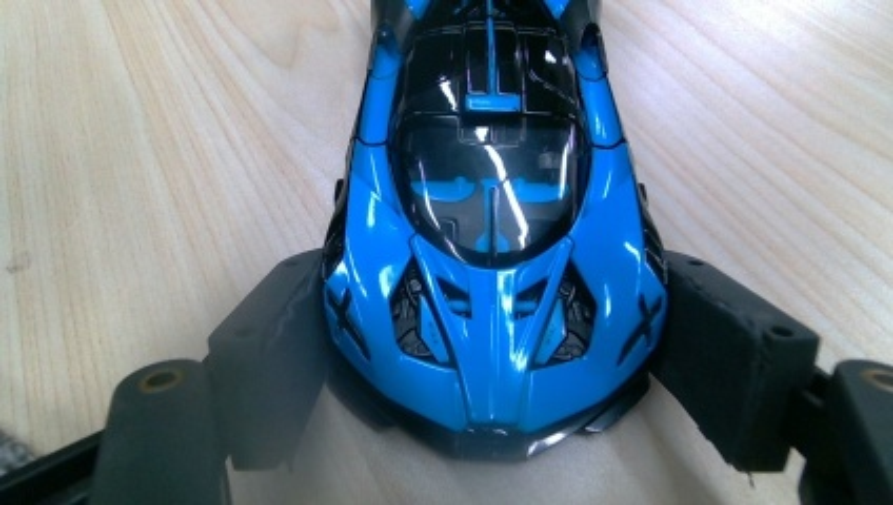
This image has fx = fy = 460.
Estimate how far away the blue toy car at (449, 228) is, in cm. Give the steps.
Actual size ≈ 5.7 cm
Edge pixels: (329, 228), (653, 228)
Apparent size = 653 - 329 = 324 px
Distance = focal length · actual size / apparent size = 460 · 5.7 / 324 = 8.1 cm
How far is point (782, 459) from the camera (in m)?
0.07
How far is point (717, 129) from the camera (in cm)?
13.8
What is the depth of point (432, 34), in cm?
8.9
